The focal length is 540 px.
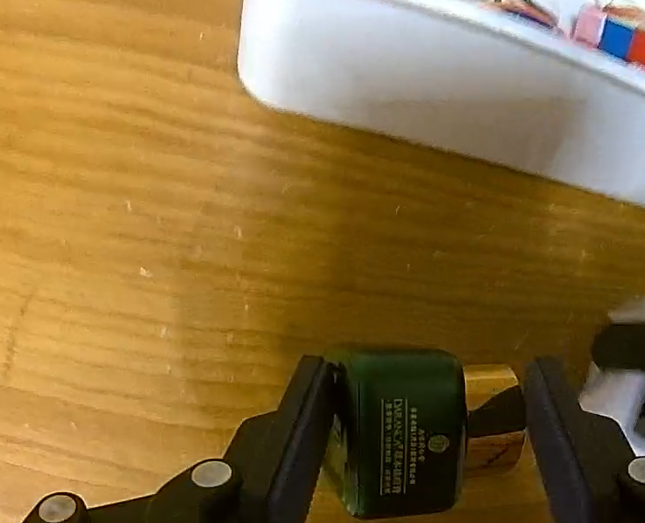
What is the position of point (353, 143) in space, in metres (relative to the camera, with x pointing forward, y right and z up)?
(0.219, 0.012, 0.049)

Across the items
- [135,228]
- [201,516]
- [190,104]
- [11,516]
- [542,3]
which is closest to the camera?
[201,516]

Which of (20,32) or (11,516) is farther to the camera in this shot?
(20,32)

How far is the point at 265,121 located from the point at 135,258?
0.250 feet

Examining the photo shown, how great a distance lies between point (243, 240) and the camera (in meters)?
0.194

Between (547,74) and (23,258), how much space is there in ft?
0.640

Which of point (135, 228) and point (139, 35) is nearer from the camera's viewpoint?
point (135, 228)

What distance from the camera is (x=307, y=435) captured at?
94mm

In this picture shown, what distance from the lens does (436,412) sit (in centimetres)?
10.4

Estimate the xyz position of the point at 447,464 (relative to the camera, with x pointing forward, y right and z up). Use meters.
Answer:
(0.104, 0.024, -0.043)

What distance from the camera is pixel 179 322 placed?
179mm

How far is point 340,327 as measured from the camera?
19.2 centimetres

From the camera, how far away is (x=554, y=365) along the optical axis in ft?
0.342

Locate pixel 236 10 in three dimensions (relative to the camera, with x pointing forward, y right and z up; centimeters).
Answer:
(22.9, -4.4, 11.5)

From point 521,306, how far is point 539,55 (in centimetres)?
10.5

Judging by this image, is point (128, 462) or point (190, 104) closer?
point (128, 462)

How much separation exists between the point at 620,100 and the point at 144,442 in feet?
0.670

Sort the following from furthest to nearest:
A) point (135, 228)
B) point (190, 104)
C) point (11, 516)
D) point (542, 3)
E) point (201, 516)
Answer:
point (542, 3)
point (190, 104)
point (135, 228)
point (11, 516)
point (201, 516)

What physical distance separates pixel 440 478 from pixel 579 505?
0.128 feet

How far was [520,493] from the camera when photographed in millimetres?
184

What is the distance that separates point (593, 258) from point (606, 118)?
7.7 cm

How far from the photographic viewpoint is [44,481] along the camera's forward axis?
0.489 feet

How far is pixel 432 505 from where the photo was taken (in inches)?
4.12
